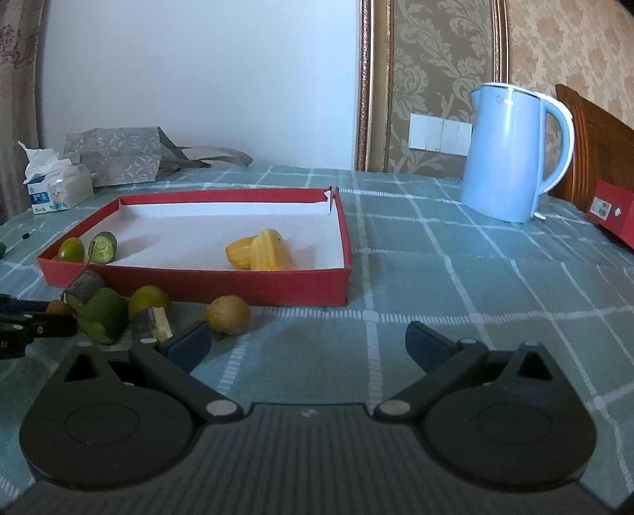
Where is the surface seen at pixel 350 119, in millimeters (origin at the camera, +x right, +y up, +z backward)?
(117, 359, -745)

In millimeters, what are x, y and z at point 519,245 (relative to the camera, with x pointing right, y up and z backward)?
(294, 8, -334)

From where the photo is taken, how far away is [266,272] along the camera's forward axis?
0.679ft

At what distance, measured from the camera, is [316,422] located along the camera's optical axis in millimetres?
52

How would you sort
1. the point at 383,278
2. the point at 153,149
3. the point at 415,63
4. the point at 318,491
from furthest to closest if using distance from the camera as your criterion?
the point at 415,63 → the point at 153,149 → the point at 383,278 → the point at 318,491

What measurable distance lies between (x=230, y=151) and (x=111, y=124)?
1.816 ft

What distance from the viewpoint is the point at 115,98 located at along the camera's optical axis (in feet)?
2.403

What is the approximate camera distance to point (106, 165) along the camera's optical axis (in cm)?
51.7

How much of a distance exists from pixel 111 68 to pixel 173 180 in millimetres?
614

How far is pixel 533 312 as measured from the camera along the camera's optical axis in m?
0.210

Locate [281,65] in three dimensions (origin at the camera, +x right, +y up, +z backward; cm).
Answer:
(-7.2, 50.3, -68.7)

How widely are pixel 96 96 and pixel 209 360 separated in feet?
3.483

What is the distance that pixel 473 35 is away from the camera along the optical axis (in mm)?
520

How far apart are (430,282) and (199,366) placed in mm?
210

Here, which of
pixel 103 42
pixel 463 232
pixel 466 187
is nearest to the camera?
pixel 463 232

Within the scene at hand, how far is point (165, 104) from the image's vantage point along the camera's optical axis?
0.746 m

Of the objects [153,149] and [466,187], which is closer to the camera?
[466,187]

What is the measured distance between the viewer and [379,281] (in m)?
0.261

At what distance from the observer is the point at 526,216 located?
1.338 ft

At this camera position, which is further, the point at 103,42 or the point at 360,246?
the point at 103,42

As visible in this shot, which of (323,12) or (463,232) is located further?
(323,12)

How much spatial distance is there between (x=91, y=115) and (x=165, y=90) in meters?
0.337

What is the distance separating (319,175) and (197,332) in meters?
0.526
